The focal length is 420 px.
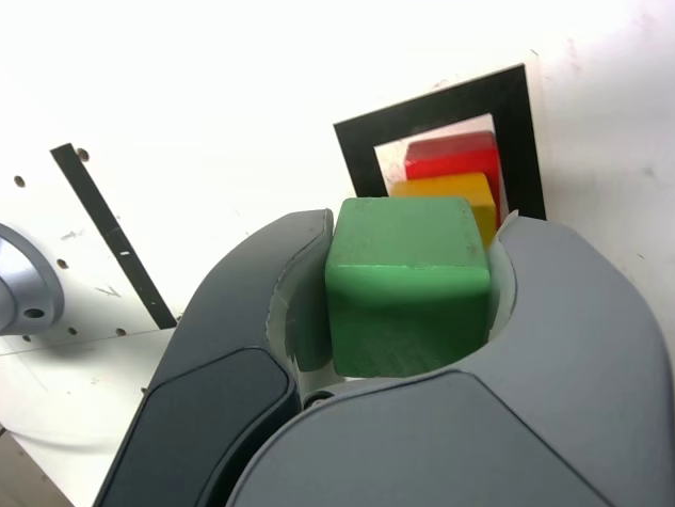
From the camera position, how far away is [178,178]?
0.26 m

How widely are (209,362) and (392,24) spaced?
186mm

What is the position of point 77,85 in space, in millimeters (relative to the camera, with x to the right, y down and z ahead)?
(-157, -101, 248)

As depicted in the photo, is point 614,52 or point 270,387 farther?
point 614,52

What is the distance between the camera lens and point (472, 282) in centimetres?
9.4

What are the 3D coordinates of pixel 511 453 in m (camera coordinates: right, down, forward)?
(0.022, 0.025, 0.052)

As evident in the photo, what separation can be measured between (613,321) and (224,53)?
0.22 meters

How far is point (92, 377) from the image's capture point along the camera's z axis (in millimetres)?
380

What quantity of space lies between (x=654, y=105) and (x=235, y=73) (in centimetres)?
20.7

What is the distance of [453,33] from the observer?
7.67 inches

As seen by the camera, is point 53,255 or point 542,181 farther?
point 53,255

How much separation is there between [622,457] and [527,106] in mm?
189

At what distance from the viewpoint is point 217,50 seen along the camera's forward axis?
8.71 inches

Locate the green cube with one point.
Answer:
[407,284]

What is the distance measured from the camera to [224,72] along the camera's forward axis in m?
0.23

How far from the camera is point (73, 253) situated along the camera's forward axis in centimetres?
31.2

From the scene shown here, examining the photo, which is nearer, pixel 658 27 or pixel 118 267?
pixel 658 27

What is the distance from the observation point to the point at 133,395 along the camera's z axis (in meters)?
0.38
